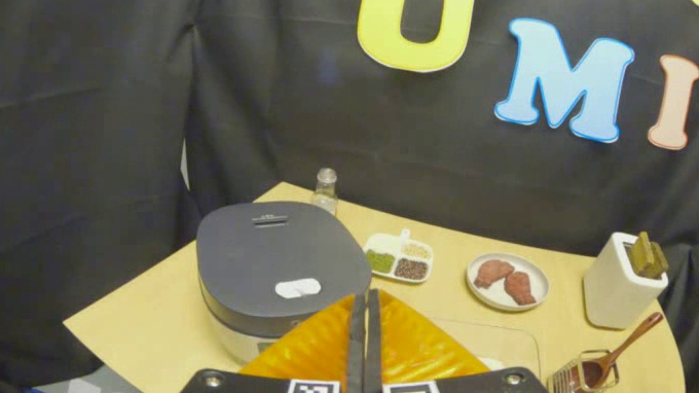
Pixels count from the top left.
Query: Looking at this photo, is the spot at (230, 133) or the wooden table at (150, 323) farther from where the picture was taken?
Result: spot at (230, 133)
Query: The spot at (374, 119): how much farther than the dark-lidded rice cooker at (279, 260)? Report lengths in centimeters. Roughly is fine.
Result: 43
Query: distance the dark-lidded rice cooker at (279, 260) and the white chopstick holder at (617, 290)
Report lengths in centimeters. Roughly is fine.
Result: 68
Query: farther from camera: the spot at (582, 26) than the white chopstick holder at (617, 290)?
Result: yes
Query: Work out how far the spot at (508, 45) is from the camera's viewpoint. Report lengths in centimeters. Roughly is fine.
Result: 70
